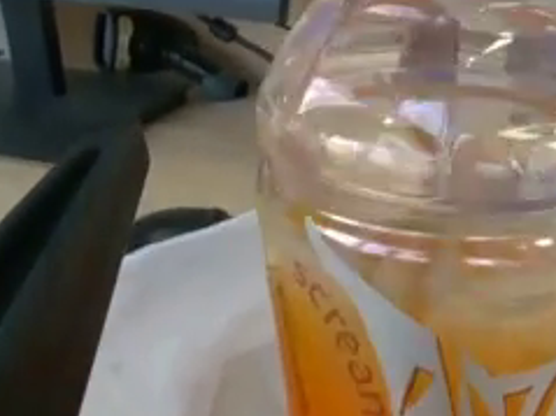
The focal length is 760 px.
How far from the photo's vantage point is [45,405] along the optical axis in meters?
0.09

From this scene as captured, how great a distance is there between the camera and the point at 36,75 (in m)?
0.66

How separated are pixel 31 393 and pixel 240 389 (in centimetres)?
22.6

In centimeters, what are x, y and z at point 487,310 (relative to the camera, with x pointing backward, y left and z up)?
(-11.5, -3.2, -1.6)

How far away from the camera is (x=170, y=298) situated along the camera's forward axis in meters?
0.26

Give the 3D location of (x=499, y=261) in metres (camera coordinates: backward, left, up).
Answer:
(-0.112, -0.033, -0.008)

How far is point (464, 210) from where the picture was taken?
0.11 meters

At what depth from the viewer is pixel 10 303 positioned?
9.2 cm

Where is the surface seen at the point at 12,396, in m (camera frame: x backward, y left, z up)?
(-0.081, 0.026, -0.018)

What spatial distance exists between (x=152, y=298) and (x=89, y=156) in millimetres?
140

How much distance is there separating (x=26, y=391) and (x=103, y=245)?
0.094ft

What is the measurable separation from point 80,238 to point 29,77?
600 mm

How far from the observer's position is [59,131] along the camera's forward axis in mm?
601

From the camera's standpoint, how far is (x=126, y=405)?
25.4 cm

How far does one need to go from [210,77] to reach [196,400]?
0.44 meters

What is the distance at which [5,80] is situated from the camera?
2.353 ft

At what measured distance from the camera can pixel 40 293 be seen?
9.0cm

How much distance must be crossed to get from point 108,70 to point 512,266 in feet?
2.23
